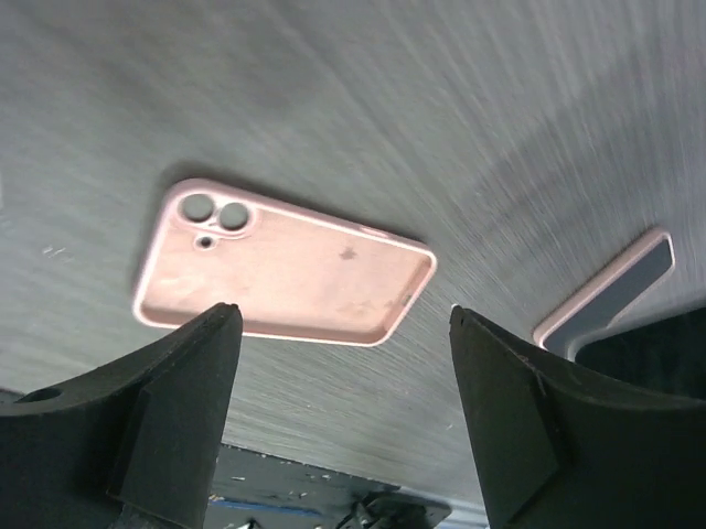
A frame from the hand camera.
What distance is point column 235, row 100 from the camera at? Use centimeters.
Approximately 18.1 centimeters.

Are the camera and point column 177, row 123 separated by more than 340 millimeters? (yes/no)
No.

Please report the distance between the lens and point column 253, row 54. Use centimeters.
Approximately 17.4 centimeters.

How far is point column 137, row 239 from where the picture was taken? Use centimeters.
Approximately 19.9 centimeters.

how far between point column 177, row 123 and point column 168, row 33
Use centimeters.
Approximately 3.4 centimeters.

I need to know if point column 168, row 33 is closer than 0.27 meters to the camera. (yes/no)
Yes.

